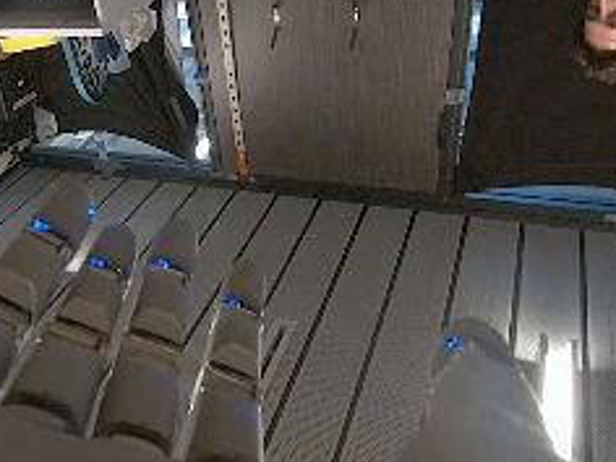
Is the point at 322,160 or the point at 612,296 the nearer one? The point at 612,296
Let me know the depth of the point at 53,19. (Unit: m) 1.9 m
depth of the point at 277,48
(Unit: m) 2.2 m
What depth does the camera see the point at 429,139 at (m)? 2.2 m
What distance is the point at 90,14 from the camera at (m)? 1.9 m
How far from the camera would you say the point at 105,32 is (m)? 1.9 m
